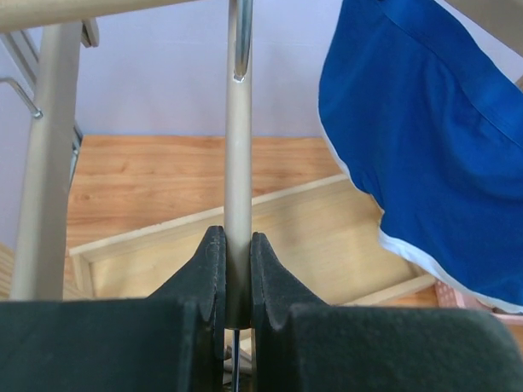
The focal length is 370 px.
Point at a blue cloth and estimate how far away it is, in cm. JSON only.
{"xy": [476, 170], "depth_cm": 30.3}
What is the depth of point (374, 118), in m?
0.369
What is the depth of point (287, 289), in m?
0.087
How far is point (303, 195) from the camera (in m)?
0.686
